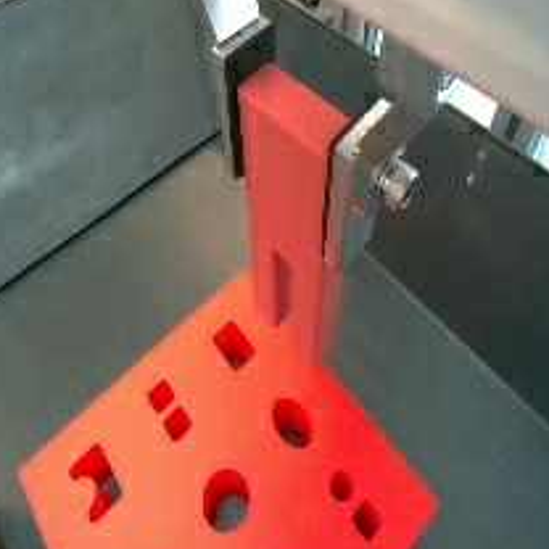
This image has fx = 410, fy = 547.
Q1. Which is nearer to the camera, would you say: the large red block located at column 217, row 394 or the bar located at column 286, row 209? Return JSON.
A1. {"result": "bar"}

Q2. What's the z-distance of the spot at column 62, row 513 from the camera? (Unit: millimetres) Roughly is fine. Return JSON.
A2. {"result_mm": 299}

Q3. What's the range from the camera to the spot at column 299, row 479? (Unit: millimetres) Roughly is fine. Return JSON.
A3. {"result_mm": 311}

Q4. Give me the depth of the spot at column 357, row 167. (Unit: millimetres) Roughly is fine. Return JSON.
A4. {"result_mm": 106}

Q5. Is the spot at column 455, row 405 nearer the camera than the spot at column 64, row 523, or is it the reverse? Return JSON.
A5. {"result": "spot at column 64, row 523"}

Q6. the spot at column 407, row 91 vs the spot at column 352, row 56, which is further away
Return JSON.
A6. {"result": "spot at column 352, row 56"}

